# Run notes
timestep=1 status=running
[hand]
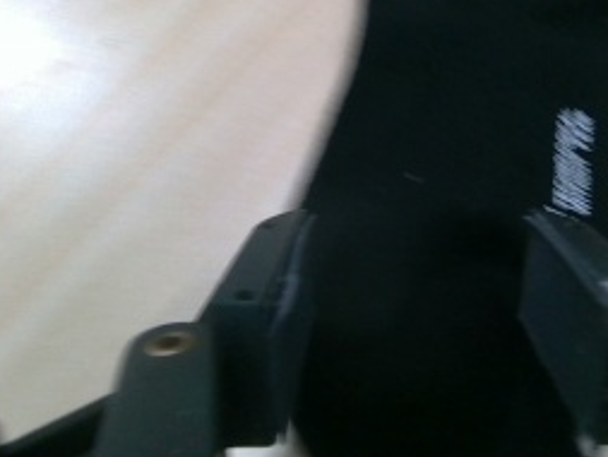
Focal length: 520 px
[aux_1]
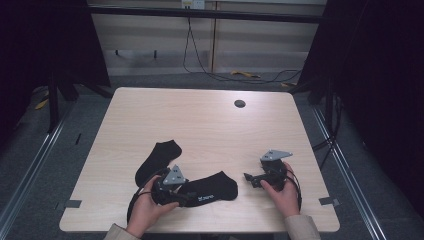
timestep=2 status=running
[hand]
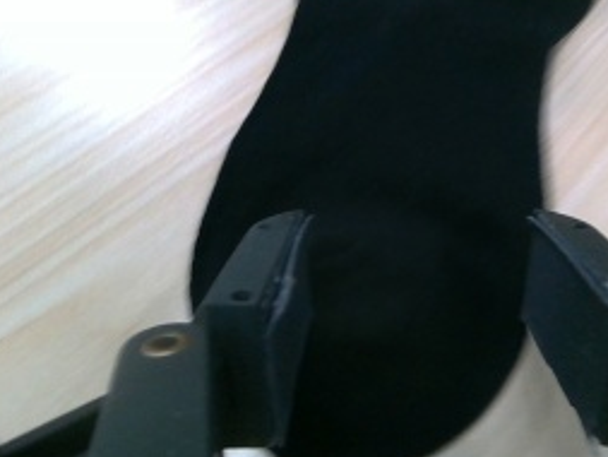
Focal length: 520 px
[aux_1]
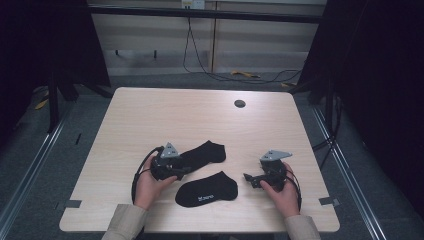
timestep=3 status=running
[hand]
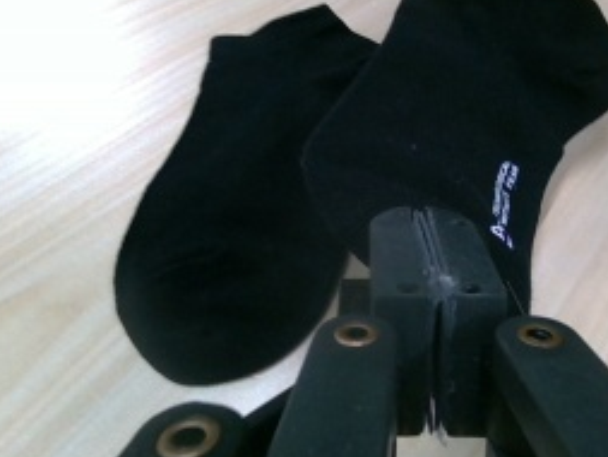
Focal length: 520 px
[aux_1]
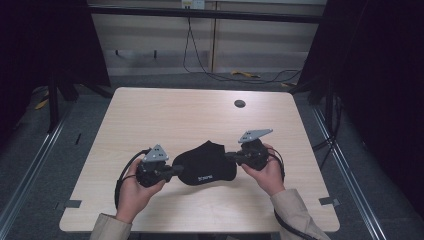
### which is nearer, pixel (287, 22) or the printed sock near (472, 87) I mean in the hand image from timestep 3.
The printed sock near (472, 87)

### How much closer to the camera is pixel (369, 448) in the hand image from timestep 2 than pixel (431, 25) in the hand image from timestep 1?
5.5 cm

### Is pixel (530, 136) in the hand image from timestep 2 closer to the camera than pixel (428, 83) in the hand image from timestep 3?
Yes

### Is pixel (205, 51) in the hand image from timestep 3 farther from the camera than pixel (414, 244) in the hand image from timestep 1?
Yes

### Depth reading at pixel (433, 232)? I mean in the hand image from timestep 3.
9.7 cm

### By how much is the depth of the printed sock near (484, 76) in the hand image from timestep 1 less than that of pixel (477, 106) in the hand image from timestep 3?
3.8 cm

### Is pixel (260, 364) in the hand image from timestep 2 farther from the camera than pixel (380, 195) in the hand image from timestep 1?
No

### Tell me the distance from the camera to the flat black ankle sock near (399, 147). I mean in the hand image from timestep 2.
13.5 cm

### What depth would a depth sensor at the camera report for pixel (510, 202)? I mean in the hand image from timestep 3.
16.8 cm

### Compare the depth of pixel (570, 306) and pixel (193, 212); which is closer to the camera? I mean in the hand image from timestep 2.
Pixel (570, 306)

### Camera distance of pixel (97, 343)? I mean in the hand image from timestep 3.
18.5 cm

